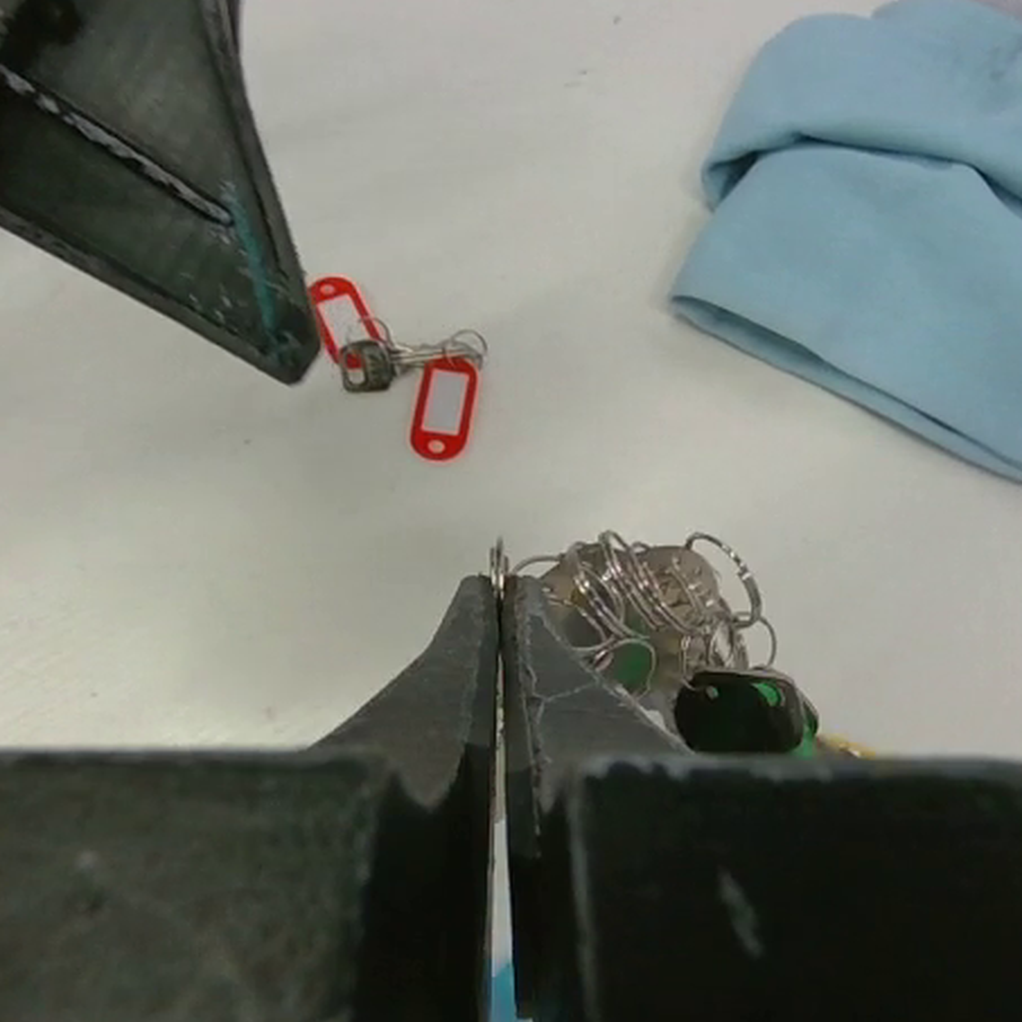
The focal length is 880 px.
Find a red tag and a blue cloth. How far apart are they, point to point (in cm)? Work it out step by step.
Red tag: at (452, 377), depth ≈ 35.1 cm
Blue cloth: at (973, 228), depth ≈ 35.7 cm
Difference across the image ≈ 22.1 cm
Depth difference = 35.7 - 35.1 = 0.6 cm
Distance = √(difference across the image² + depth difference²) = √(22.1² + 0.6²) = 22.1 cm
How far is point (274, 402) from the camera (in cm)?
34.0
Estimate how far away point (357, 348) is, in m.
0.354
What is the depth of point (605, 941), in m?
0.031
